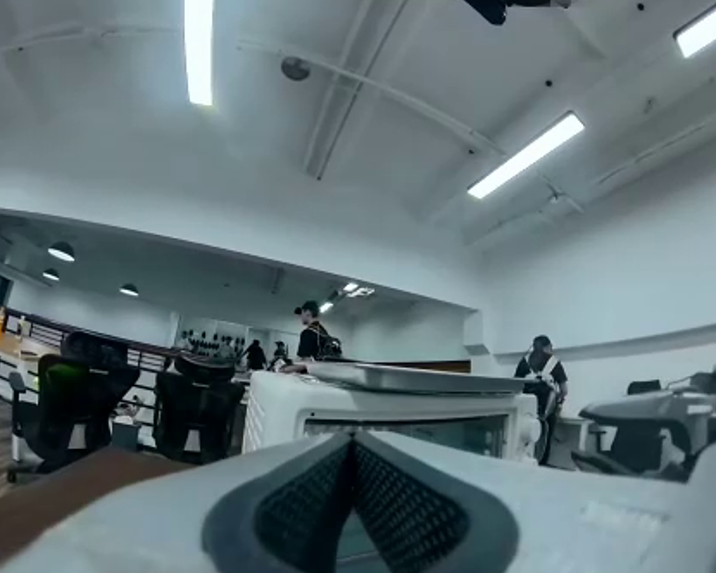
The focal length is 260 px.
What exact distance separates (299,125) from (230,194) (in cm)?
103.7

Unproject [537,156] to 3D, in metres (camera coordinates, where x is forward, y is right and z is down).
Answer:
(1.822, 1.492, -1.087)

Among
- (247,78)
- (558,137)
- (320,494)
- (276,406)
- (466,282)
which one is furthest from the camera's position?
(466,282)

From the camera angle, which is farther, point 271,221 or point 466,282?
point 466,282

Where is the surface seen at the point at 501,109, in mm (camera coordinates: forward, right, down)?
(2033, 1352, -1661)

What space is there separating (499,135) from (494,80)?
24.32 inches

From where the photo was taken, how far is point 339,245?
2.974 meters

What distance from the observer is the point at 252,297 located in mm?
4216

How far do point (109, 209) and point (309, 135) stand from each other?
2.255 meters

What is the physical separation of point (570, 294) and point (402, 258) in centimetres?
207.4

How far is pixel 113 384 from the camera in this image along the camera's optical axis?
924 millimetres

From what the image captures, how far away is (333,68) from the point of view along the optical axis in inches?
61.30

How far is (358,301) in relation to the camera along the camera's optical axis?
4900 mm

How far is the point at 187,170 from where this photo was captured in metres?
2.360

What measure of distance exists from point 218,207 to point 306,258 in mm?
1085

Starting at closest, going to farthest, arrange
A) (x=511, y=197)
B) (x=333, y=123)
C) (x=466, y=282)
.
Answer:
1. (x=333, y=123)
2. (x=511, y=197)
3. (x=466, y=282)

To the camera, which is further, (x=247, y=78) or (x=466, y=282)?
(x=466, y=282)

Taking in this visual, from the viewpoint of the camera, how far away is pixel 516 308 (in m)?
3.230

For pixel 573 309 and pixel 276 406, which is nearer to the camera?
pixel 276 406

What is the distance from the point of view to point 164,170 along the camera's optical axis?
2253 mm

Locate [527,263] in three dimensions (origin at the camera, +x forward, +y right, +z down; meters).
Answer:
(3.202, 2.284, -0.329)

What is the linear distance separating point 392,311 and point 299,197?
2.794 metres

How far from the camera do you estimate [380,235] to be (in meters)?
3.224
